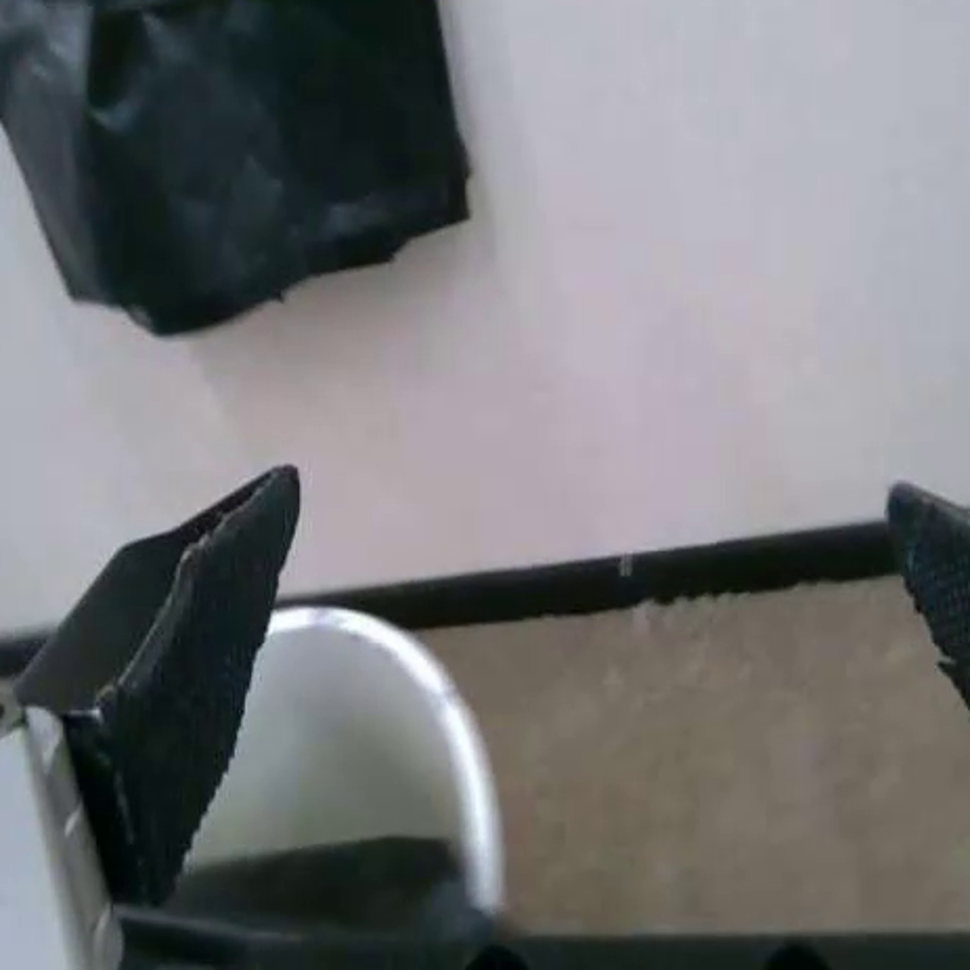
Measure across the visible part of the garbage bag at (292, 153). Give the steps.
Real size ≈ 28.7 cm
Edge pixels: (15, 153), (464, 153)
Size in the image = 464 - 15 = 449 px
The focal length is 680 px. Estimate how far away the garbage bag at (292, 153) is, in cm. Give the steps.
Depth = focal length * real size / size in the image = 680 * 28.7 / 449 = 43.5 cm
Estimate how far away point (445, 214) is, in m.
0.46
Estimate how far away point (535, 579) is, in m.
0.69
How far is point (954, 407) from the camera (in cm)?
54.0
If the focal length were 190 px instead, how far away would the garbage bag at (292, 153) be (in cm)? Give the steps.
Depth = focal length * real size / size in the image = 190 * 28.7 / 449 = 12.1 cm
